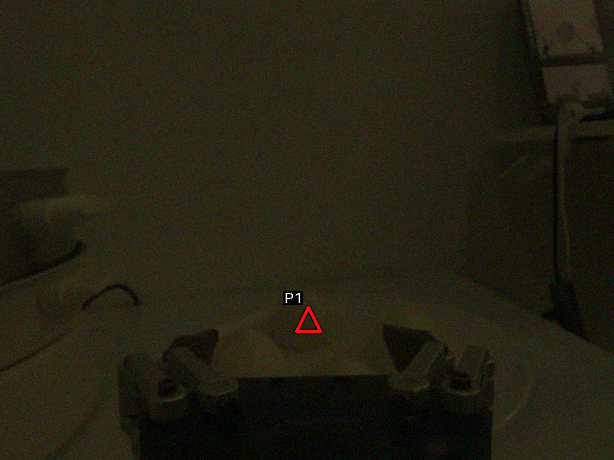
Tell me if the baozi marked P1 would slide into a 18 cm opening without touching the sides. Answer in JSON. {"result": true}
